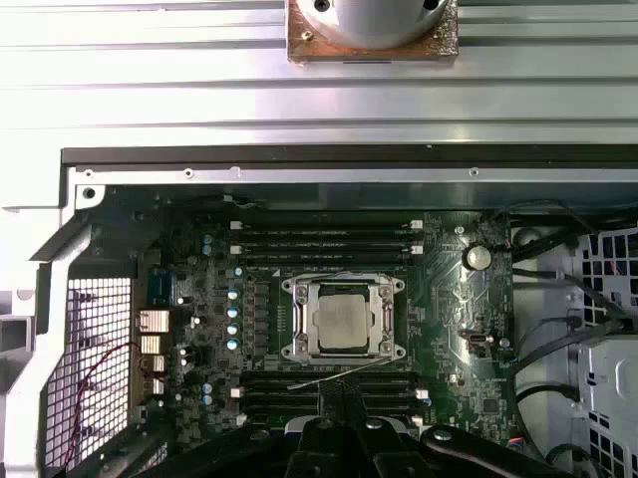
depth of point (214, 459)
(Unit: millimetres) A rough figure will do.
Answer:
94 millimeters
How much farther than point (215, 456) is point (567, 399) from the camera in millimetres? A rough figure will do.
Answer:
143 millimeters
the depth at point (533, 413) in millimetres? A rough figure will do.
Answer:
239 millimeters
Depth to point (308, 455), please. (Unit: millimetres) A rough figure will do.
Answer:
93 millimeters
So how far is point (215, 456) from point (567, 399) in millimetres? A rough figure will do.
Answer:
232 millimeters
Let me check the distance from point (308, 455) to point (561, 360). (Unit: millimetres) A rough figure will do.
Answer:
212 millimeters
